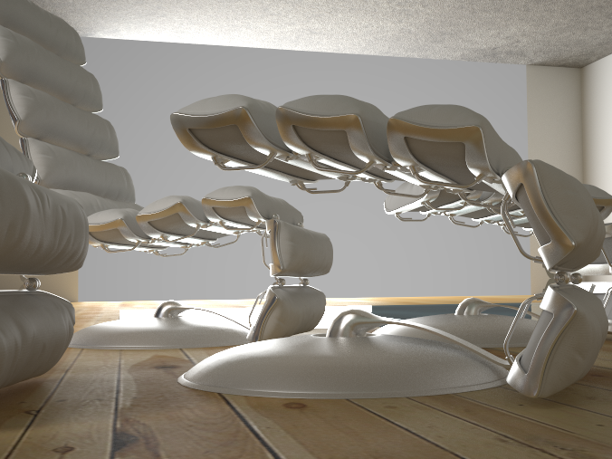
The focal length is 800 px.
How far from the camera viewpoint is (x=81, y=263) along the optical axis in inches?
52.4

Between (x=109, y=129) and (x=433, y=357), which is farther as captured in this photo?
(x=109, y=129)

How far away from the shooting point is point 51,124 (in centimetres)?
212

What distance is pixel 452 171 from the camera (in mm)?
1162

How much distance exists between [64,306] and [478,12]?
6193 millimetres

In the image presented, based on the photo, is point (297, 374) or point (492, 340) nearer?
point (297, 374)

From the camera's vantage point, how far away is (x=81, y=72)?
2.40 meters

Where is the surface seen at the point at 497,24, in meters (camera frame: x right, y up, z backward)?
(1.72, 1.84, -7.20)

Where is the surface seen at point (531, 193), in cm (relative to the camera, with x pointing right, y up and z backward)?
(27, 4, -96)

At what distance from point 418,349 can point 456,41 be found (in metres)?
6.90

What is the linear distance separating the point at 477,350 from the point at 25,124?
4.36 feet

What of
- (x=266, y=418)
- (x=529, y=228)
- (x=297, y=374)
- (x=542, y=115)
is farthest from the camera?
(x=542, y=115)

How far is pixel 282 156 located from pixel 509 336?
17.1 inches

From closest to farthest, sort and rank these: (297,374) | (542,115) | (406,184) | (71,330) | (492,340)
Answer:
(297,374)
(71,330)
(492,340)
(406,184)
(542,115)

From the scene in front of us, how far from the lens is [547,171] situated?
96 cm

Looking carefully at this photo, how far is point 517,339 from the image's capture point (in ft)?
6.11

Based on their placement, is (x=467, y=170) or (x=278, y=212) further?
(x=278, y=212)

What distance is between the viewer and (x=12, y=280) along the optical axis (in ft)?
23.8

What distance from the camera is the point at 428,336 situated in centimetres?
190

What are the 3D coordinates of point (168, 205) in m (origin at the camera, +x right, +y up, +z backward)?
(-0.32, 0.06, -1.91)

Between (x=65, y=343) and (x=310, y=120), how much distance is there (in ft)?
1.71

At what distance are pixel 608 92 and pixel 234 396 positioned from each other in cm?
793

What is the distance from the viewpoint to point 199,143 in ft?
3.89
